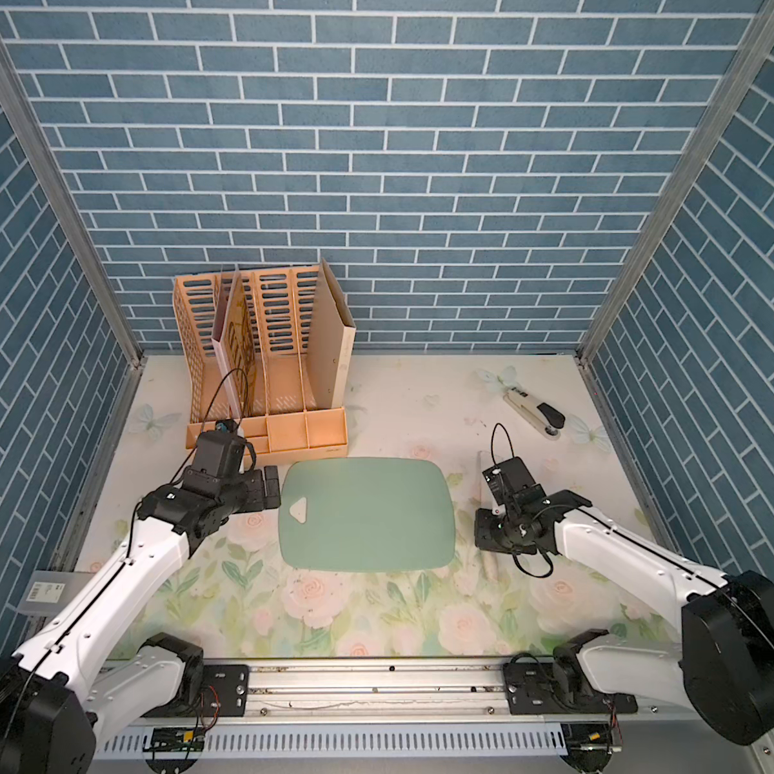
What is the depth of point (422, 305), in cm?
116.0
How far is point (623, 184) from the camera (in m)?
0.93
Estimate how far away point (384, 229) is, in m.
1.00
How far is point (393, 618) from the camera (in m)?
0.83
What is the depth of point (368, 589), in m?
0.86
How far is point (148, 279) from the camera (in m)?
1.09
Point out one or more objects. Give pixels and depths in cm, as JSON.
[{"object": "white black stapler", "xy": [541, 416], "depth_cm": 107.4}, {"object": "peach desk file organizer", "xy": [269, 355], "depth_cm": 120.6}, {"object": "brown book in organizer", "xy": [232, 331], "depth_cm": 90.1}, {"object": "white vented cable tray", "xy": [119, 739], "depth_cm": 52.1}]
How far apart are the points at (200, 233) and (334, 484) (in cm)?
60.3
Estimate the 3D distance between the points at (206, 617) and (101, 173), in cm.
84.7
